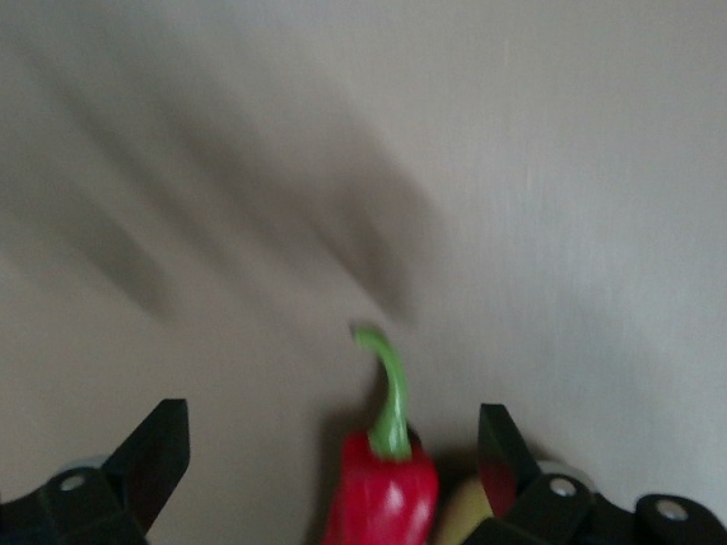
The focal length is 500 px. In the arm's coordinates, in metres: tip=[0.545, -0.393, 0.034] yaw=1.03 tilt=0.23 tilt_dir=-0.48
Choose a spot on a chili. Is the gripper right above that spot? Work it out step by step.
Chili: pixel (381, 501)
Spot straight below the gripper: (338, 363)
Offset right in the image: about 0.016 m
Offset up in the image: about -0.045 m
Image right, in the arm's axes = (cos(yaw), sin(yaw)) = (cos(1.03), sin(1.03)) = (0.515, 0.857)
Image up, in the arm's axes = (-sin(yaw), cos(yaw)) = (-0.857, 0.515)
Move = offset right * image right + offset up * image up = 0.016 * (0.515, 0.857) + (-0.045) * (-0.857, 0.515) = (0.047, -0.009) m
Target = tip + move = (0.545, -0.393) + (0.047, -0.009) = (0.592, -0.402) m
Distance to move = sqrt(0.047^2 + (-0.009)^2) = 0.048 m
Lined up (within 0.02 m)? 0.048 >= 0.02, so no
